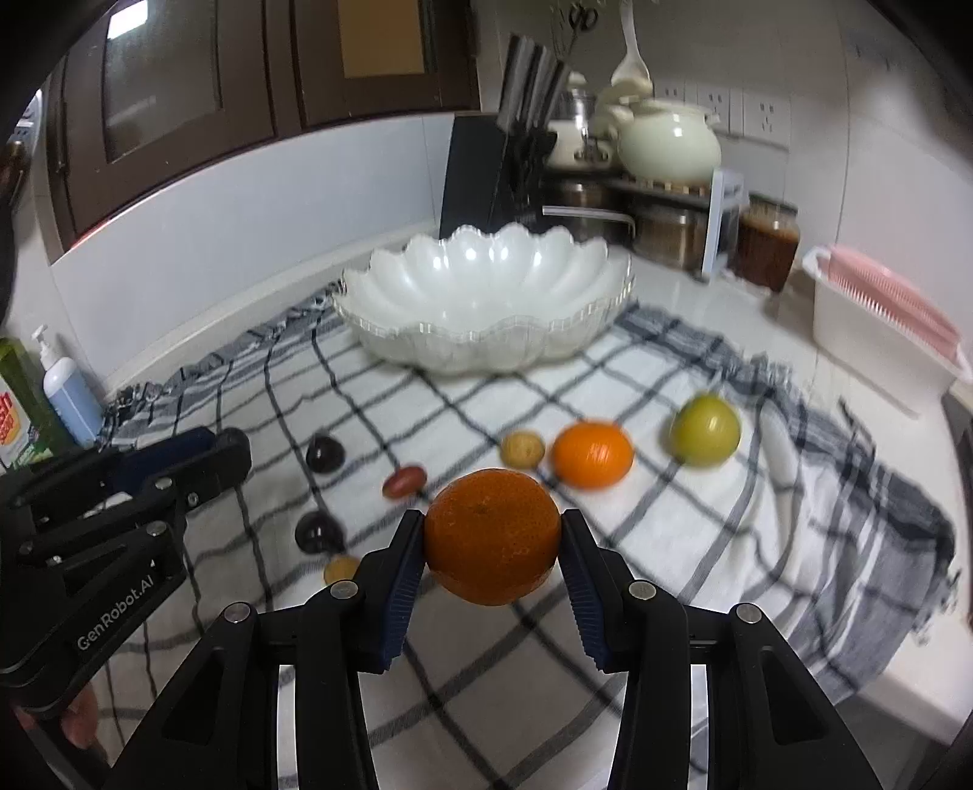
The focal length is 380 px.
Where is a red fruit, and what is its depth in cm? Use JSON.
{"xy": [405, 480], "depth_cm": 21.9}
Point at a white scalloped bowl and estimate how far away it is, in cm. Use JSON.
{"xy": [486, 297], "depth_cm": 40.7}
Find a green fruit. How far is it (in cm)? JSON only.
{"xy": [704, 431], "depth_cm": 19.7}
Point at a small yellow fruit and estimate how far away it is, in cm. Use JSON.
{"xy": [521, 448], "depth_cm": 22.2}
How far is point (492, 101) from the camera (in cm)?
53.1
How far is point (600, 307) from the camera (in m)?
0.245
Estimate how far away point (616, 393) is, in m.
0.281
